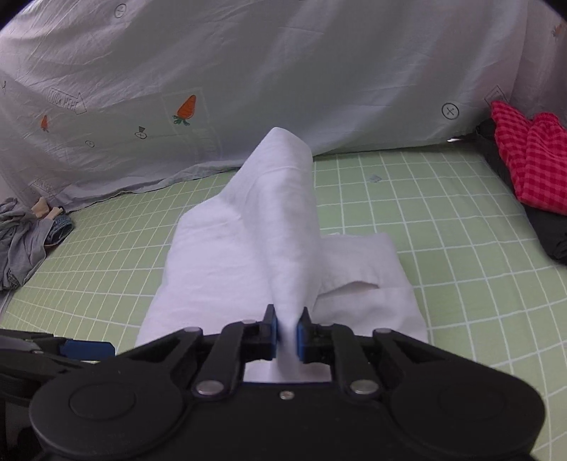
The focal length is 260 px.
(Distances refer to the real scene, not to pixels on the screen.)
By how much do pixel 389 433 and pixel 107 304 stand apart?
39.4 cm

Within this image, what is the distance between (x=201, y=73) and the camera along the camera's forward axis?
0.337 meters

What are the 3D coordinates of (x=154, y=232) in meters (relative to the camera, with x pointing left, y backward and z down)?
(0.227, -0.409, -0.026)

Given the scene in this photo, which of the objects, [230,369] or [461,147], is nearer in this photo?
[230,369]

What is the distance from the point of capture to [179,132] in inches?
17.24

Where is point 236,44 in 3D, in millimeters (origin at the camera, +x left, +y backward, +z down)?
(76, -298, -292)

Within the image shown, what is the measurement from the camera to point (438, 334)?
19.7 cm

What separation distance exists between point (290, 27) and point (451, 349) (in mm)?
416

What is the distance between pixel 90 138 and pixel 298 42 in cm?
51.7

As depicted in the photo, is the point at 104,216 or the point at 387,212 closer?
the point at 387,212

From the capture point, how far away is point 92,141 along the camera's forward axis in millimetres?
473

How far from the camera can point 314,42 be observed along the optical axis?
286 millimetres

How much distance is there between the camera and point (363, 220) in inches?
12.42

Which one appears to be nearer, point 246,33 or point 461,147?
point 246,33

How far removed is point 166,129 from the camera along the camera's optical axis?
430mm

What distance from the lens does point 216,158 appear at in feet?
1.586

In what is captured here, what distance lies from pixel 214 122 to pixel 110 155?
31.0 centimetres
